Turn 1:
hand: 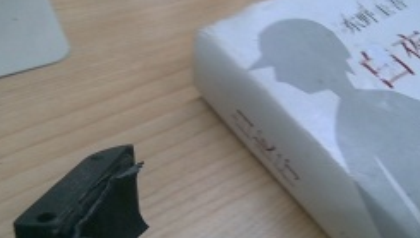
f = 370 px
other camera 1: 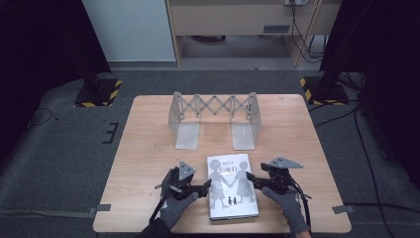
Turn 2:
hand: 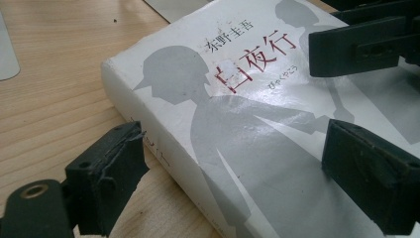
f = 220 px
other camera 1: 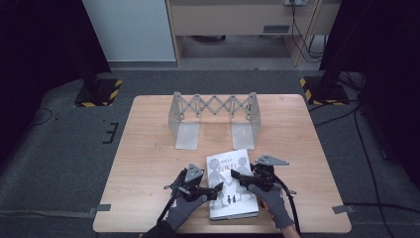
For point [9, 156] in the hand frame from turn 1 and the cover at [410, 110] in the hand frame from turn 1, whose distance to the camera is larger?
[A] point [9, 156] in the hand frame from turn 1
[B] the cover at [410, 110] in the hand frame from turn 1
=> [A]
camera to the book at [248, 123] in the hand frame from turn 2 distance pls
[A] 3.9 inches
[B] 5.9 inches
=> [A]
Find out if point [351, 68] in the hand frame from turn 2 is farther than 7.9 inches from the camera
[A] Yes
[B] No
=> [B]
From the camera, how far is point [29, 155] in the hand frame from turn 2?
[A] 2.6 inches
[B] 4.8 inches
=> [B]
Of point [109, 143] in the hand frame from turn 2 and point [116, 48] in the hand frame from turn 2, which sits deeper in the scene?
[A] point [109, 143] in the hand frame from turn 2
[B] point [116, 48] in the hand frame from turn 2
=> [B]
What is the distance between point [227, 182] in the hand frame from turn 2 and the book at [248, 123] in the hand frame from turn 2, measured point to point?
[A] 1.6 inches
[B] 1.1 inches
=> [B]
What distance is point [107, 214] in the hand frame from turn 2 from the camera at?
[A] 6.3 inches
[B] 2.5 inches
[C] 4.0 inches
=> [B]
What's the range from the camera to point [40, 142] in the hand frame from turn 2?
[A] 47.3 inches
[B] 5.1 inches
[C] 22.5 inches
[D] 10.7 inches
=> [B]
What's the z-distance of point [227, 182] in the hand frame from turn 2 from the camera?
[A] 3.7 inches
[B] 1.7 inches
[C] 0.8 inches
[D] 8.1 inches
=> [A]
